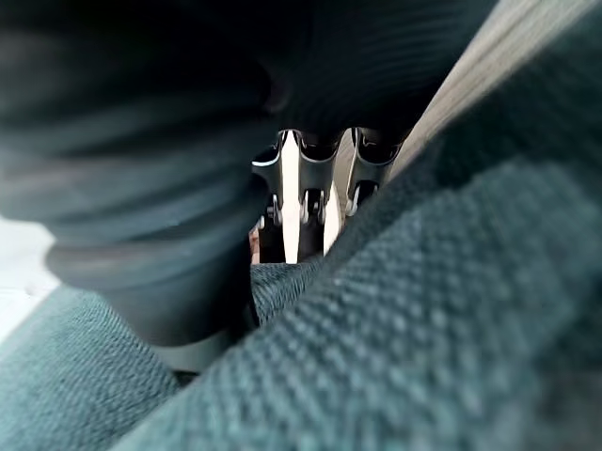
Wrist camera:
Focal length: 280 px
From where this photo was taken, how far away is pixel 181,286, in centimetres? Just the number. 6.2
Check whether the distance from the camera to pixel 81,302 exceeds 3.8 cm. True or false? True.
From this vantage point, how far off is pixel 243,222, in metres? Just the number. 0.063
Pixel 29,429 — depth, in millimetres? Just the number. 62
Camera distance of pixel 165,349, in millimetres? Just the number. 74
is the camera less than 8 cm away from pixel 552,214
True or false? True.
